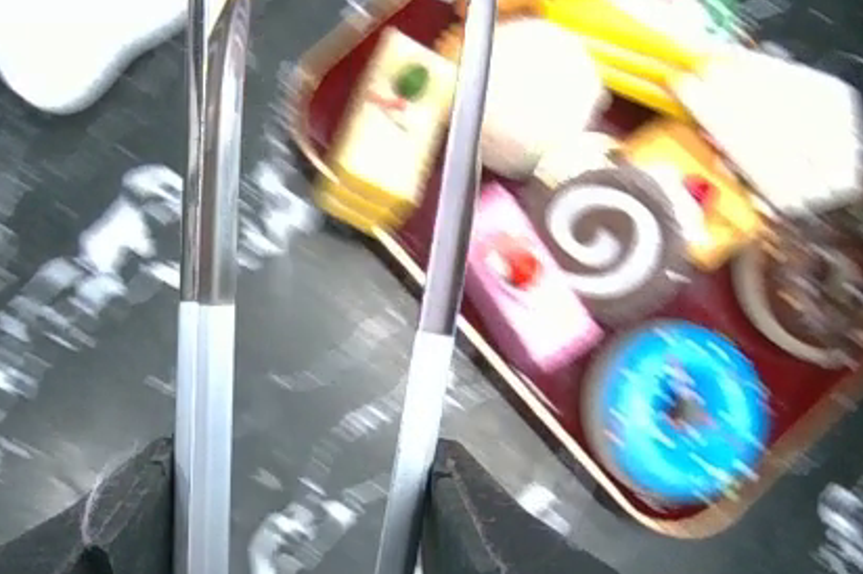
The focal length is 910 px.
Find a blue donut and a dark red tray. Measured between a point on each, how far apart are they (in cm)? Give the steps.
Blue donut: pixel (677, 424), depth: about 34.3 cm
Dark red tray: pixel (813, 392), depth: about 37.0 cm
Gap in the image plane: about 6.7 cm
Depth gap = 37.0 - 34.3 = 2.7 cm
Distance = sqrt(gap in the image plane^2 + depth gap^2) = sqrt(6.7^2 + 2.7^2) = 7.2 cm
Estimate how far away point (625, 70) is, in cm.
35.1
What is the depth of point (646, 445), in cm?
34.1
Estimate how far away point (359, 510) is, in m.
0.366
